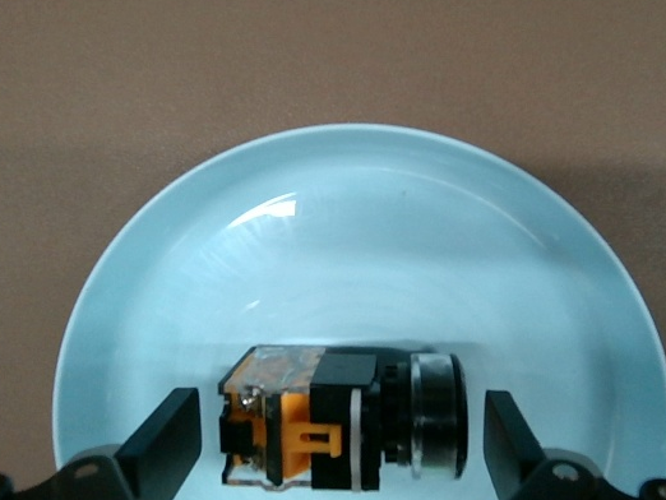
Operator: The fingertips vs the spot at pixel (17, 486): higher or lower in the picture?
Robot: higher
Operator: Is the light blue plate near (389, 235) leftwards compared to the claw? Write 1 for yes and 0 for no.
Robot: 0
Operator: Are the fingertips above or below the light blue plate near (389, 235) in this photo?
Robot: below
